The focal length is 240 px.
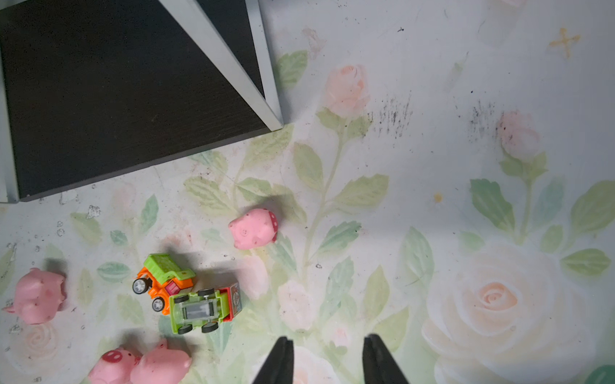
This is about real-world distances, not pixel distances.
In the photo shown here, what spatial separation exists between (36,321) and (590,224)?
0.513m

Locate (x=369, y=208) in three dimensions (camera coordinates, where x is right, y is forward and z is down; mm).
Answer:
(59, 226, 15)

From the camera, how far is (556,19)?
8.57 inches

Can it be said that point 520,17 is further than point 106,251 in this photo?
No

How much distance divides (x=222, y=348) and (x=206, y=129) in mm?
199

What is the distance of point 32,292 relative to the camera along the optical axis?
241 millimetres

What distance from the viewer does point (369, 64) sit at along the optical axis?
0.786 ft

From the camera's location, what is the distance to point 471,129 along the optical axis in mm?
219

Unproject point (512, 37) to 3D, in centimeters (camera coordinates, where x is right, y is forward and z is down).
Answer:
(19.0, 22.2, -13.3)

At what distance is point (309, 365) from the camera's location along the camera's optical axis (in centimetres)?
21.9

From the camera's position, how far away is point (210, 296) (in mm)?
212

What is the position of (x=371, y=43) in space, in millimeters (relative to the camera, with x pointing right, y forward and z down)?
(64, 241, -134)

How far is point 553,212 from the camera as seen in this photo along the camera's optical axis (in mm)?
201

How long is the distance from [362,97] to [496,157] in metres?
0.132

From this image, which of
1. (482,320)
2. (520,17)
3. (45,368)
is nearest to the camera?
(482,320)

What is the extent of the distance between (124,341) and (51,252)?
12.2 cm

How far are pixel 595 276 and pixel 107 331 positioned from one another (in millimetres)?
459

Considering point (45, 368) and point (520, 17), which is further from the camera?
point (45, 368)

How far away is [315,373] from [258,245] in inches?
4.86

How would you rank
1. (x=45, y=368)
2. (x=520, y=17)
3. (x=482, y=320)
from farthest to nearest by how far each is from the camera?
(x=45, y=368) → (x=520, y=17) → (x=482, y=320)

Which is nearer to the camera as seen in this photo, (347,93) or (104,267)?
(347,93)

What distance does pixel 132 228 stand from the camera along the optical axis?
0.262 m

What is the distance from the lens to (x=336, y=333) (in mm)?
218
